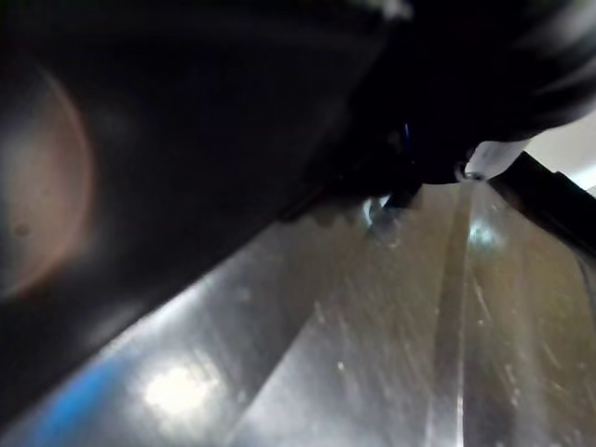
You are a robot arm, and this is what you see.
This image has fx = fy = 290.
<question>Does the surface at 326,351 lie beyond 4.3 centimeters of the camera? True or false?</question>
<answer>true</answer>
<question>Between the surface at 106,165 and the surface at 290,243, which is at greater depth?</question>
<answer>surface at 290,243</answer>
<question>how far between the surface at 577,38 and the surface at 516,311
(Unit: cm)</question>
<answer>10.2</answer>
